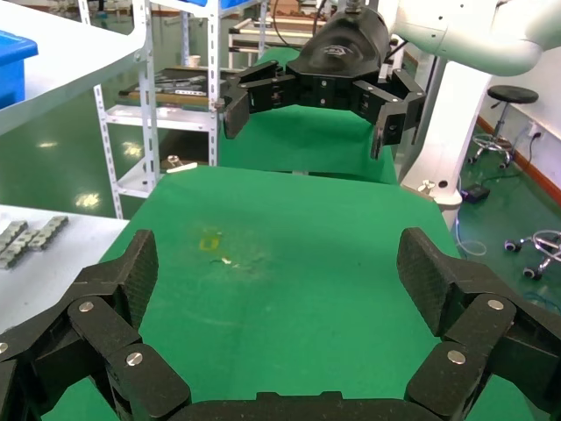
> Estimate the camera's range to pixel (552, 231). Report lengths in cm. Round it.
I'd say 225 cm.
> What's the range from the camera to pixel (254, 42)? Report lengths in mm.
It's 2433 mm away.
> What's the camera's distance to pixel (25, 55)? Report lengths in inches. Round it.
Estimated at 14 in.
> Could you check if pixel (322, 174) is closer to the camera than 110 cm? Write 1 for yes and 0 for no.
0
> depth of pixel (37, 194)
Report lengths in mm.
Maybe 2203 mm.
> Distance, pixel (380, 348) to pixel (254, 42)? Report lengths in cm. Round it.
About 232 cm.
